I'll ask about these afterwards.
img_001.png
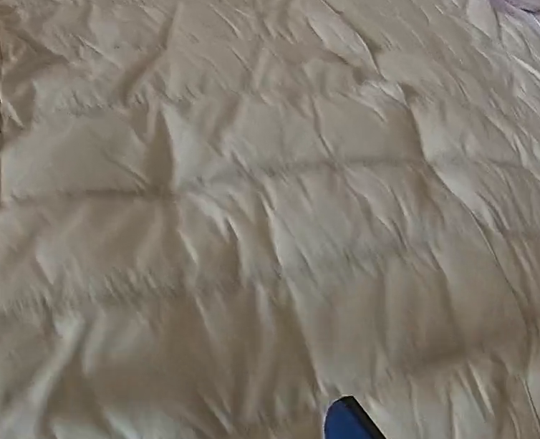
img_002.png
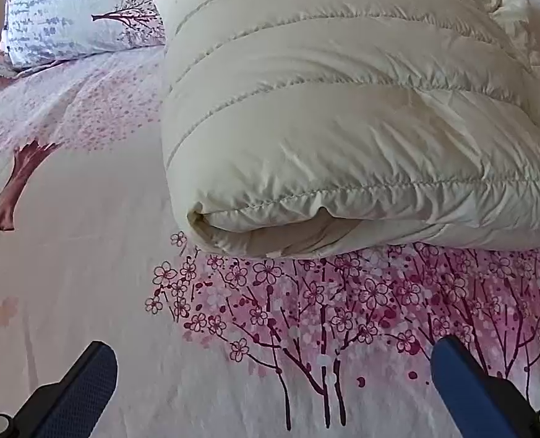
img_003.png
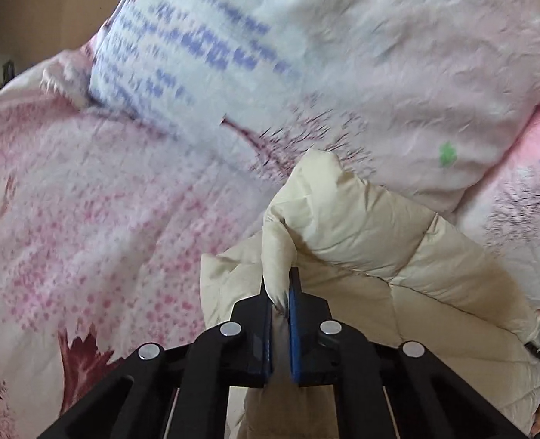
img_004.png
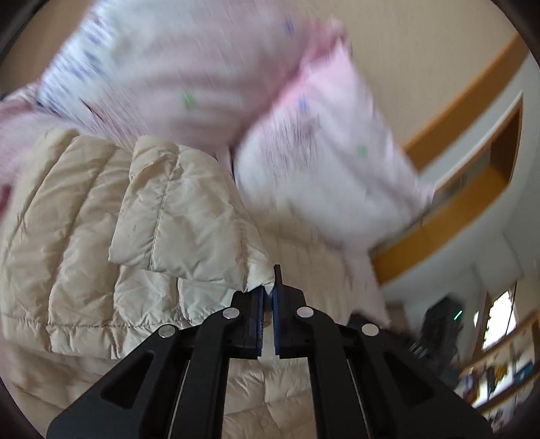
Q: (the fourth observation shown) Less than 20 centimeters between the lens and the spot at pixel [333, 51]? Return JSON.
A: {"estimate": false}
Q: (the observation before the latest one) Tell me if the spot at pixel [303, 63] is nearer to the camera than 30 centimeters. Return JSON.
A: {"estimate": true}
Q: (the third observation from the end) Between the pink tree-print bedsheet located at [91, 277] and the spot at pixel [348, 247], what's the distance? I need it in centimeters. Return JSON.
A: {"estimate_cm": 13.0}
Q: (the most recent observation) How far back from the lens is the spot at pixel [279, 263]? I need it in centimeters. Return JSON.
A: {"estimate_cm": 32.7}
